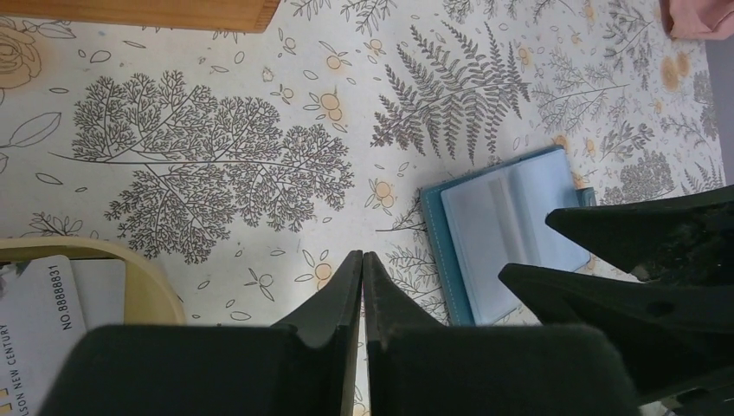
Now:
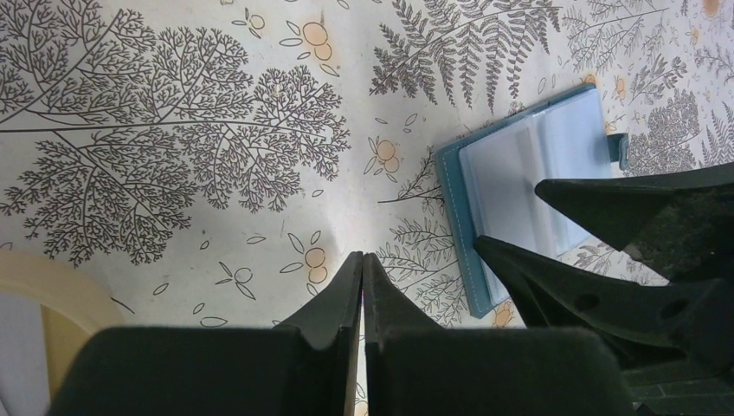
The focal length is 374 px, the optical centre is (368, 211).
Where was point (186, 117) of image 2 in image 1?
[233, 158]
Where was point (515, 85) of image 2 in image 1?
[492, 142]
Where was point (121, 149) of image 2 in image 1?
[187, 178]
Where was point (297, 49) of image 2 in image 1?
[316, 112]
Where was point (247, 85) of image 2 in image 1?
[278, 137]
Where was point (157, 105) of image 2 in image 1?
[214, 148]
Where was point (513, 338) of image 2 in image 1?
on the gripper
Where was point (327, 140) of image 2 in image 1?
[336, 179]
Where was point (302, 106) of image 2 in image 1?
[318, 153]
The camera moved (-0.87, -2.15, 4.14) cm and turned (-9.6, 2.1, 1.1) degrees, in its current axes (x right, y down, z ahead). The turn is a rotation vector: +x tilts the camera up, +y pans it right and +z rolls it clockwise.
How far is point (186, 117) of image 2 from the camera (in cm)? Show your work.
In image 1: (233, 158)
Lens distortion: small
Corrected for the turn = (233, 158) rotated by (9.6, -2.1, -1.1) degrees = (210, 94)
Disparity in x = 210 - 186 = 24 px
Pixels from centre = 210 - 368 = -158 px
Depth = (focal length * move right - pixels from centre * move ahead) / disparity = (374 * (-0.87) - (-158) * 4.14) / 24 = (-325.38 - (-654.12)) / 24 = 328.74 / 24 = 13.7 cm
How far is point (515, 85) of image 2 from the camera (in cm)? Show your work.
In image 1: (492, 142)
Lens distortion: small
Corrected for the turn = (492, 142) rotated by (9.6, -2.1, -1.1) degrees = (480, 73)
Disparity in x = 480 - 515 = -35 px
Pixels from centre = 480 - 368 = 112 px
Depth = (focal length * move right - pixels from centre * move ahead) / disparity = (374 * (-0.87) - 112 * 4.14) / (-35) = (-325.38 - 463.68) / (-35) = -789.06 / (-35) = 22.5 cm
